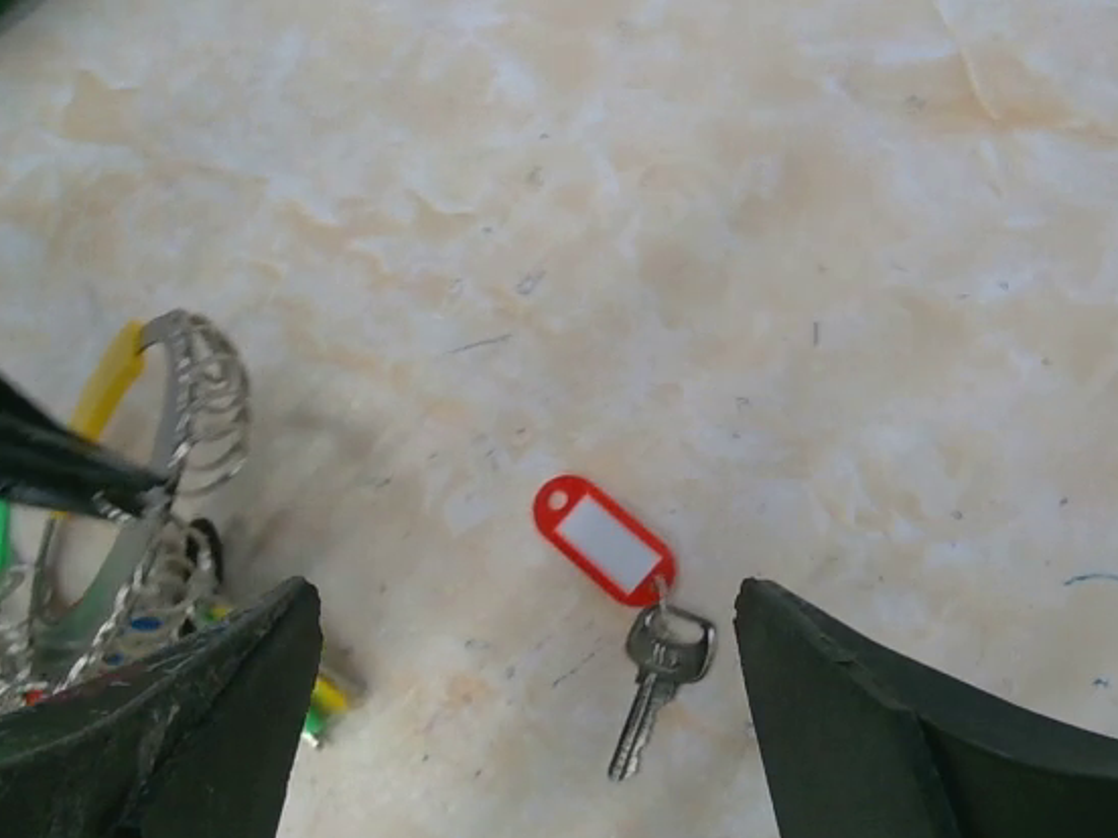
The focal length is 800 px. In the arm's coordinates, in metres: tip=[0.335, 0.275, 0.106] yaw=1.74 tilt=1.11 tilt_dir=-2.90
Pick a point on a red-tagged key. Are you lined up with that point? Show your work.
Red-tagged key: at (597, 534)
Where the gripper would land if it went straight down: (582, 623)
Offset right in the picture ≈ 0.006 m
Offset up in the picture ≈ 0.026 m
Picture right, in the arm's axes = (cos(yaw), sin(yaw)) = (cos(1.74), sin(1.74)) = (-0.168, 0.986)
Picture up, in the arm's axes = (-sin(yaw), cos(yaw)) = (-0.986, -0.168)
Move = offset right × picture right + offset up × picture up = 0.006 × (-0.168, 0.986) + 0.026 × (-0.986, -0.168) = (-0.027, 0.002) m
New position = tip + move = (0.335, 0.275) + (-0.027, 0.002) = (0.308, 0.277) m
Distance to move = √((-0.027)² + 0.002²) = 0.027 m
Lined up (within 0.02 m)? 0.027 ≥ 0.02, so no
